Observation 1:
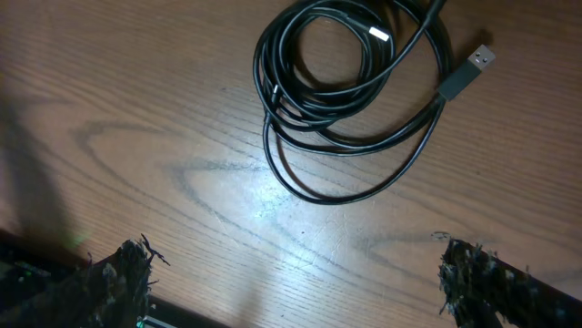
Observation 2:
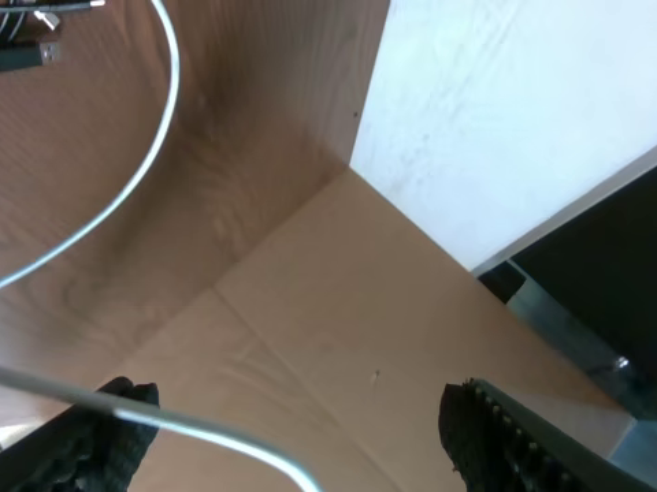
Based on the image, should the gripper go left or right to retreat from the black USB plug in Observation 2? Right
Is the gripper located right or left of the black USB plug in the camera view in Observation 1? Left
